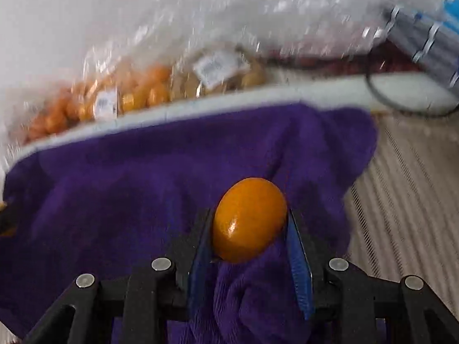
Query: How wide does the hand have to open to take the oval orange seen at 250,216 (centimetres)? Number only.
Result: 3.0
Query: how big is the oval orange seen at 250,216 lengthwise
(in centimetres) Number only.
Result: 4.3
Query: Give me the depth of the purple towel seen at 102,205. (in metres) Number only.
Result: 0.206
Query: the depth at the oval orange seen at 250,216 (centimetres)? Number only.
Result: 10.8
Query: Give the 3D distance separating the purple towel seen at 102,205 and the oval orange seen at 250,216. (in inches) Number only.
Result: 6.7
